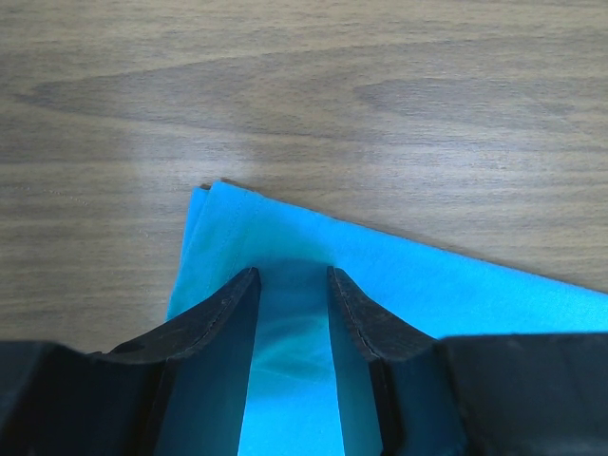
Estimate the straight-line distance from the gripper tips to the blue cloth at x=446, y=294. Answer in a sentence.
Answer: The Euclidean distance from the gripper fingertips to the blue cloth at x=446, y=294 is 2.7 inches.
